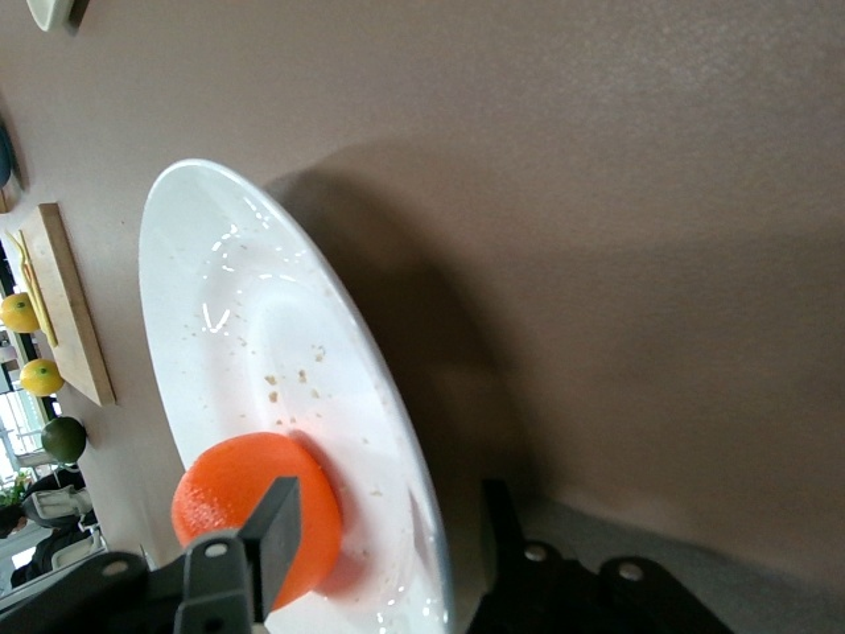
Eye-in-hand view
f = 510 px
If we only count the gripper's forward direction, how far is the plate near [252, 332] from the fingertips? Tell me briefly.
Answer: About 8.2 cm along the axis.
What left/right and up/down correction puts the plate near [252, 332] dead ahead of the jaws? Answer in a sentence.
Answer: Shift 7.0 cm left and 4.5 cm up.
